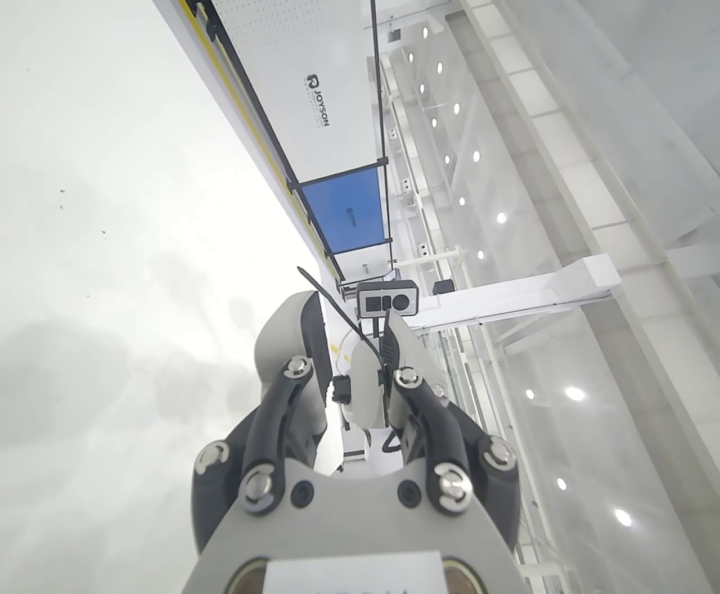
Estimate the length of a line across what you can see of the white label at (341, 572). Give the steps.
Physical size ≈ 3.5 cm
Opposite edges: (266, 572), (442, 572)
Apparent size = 442 - 266 = 176 px
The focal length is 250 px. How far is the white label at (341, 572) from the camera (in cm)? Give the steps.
Distance from the camera = focal length * physical size / apparent size = 250 * 3.5 / 176 = 5.0 cm
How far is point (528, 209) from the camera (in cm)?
348.9
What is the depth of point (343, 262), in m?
2.980
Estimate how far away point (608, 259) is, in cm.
250.0
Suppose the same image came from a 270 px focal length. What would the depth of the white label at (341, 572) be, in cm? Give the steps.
Distance from the camera = focal length * physical size / apparent size = 270 * 3.5 / 176 = 5.4 cm
